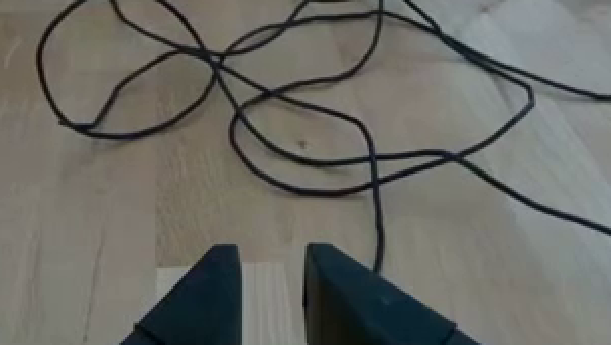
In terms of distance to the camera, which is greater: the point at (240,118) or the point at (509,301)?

The point at (240,118)

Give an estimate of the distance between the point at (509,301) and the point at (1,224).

Approx. 175 millimetres

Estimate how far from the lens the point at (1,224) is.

Approx. 221 millimetres

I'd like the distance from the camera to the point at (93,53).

Approx. 302 millimetres

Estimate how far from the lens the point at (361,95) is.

Approx. 296 millimetres

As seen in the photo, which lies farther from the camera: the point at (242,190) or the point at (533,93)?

The point at (533,93)

